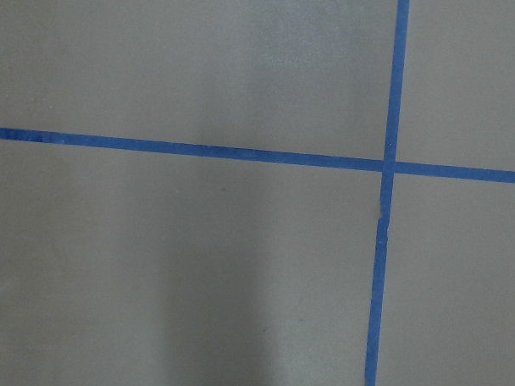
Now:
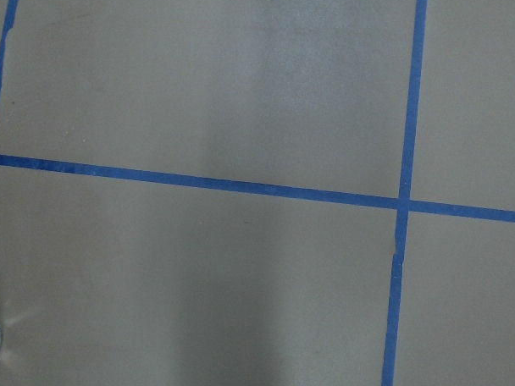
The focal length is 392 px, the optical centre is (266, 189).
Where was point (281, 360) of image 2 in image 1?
[265, 328]
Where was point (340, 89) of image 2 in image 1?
[322, 45]
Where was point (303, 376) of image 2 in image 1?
[287, 344]
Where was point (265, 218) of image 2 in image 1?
[245, 185]
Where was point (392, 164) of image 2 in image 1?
[377, 124]
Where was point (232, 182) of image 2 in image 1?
[209, 147]
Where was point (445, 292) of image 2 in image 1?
[432, 256]
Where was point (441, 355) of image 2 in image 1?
[428, 319]
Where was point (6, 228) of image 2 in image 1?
out of view
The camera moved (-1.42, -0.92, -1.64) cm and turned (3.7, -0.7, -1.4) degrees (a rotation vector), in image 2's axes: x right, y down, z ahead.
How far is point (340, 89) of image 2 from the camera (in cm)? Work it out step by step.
In image 1: (322, 45)
Lens distortion: small
Without the rotation = (322, 45) rotated by (-3.7, 0.7, 1.4) degrees = (329, 74)
Disparity in y = 74 - 89 = -15 px
Pixels from centre = 74 - 189 = -115 px
Depth = (focal length * move down - pixels from centre * move ahead) / disparity = (392 * (-0.92) - (-115) * (-1.64)) / (-15) = (-360.64 - 188.6) / (-15) = -549.24 / (-15) = 36.6 cm
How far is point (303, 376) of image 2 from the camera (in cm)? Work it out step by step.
In image 1: (287, 344)
Lens distortion: small
Without the rotation = (287, 344) rotated by (-3.7, 0.7, 1.4) degrees = (288, 375)
Disparity in x = 288 - 303 = -15 px
Pixels from centre = 288 - 266 = 22 px
Depth = (focal length * move right - pixels from centre * move ahead) / disparity = (392 * (-1.42) - 22 * (-1.64)) / (-15) = (-556.64 - (-36.08)) / (-15) = -520.56 / (-15) = 34.7 cm
